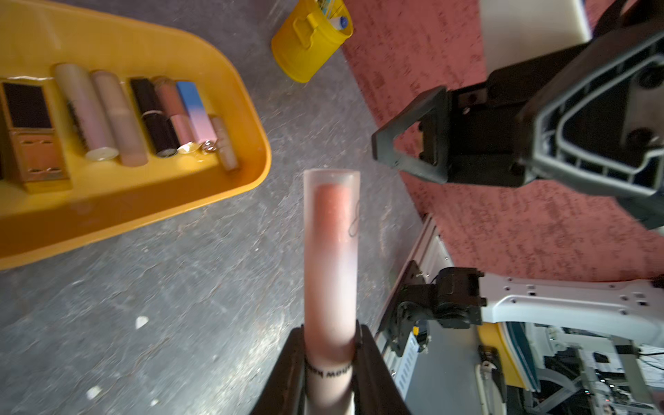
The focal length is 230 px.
Question: Let me check the distance from the frosted pink lipstick located at (331, 244) to the small yellow pen cup located at (308, 47).
A: 75 cm
B: 40 cm
Answer: B

Question: Is the spot at pixel (177, 132) located more distant from the camera compared to the frosted pink lipstick located at (331, 244)?
A: No
B: Yes
Answer: B

Question: Can you estimate how far the spot at pixel (477, 183) is from the spot at pixel (117, 32)?
A: 32 cm
B: 58 cm
Answer: A

Question: How far apart, point to point, are the spot at pixel (138, 214) and the spot at pixel (177, 132)?
A: 9 cm
B: 19 cm
C: 39 cm
Answer: A

Question: The spot at pixel (543, 25) is how far from the spot at pixel (519, 243)?
A: 20 cm
B: 66 cm
C: 37 cm
Answer: B

Question: Figure out whether the spot at pixel (117, 32) or the small yellow pen cup located at (308, 47) is nearer the camera.
A: the spot at pixel (117, 32)
B: the small yellow pen cup located at (308, 47)
Answer: A

